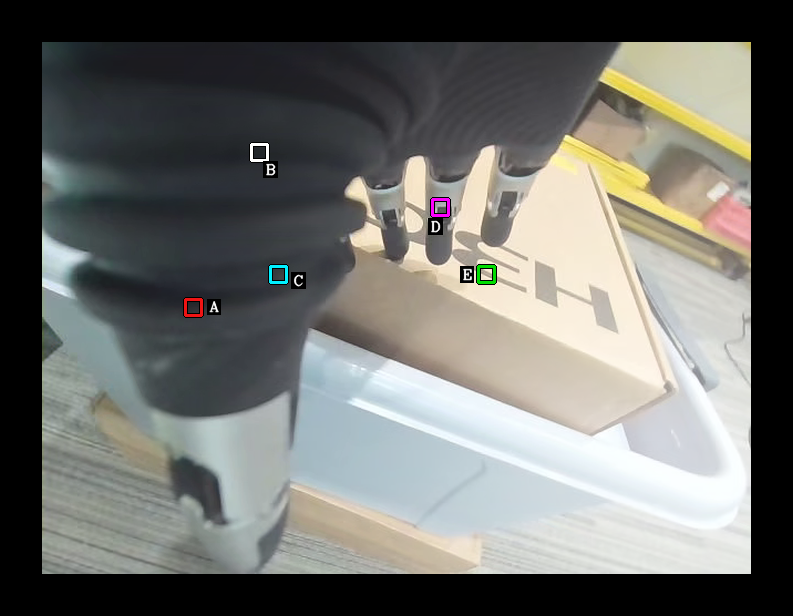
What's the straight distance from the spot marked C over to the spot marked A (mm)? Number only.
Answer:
18
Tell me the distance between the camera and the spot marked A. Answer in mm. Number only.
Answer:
73
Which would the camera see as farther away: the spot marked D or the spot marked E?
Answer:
spot marked E
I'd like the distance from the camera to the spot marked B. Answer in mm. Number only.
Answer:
65
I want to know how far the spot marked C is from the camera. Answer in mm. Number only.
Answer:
76
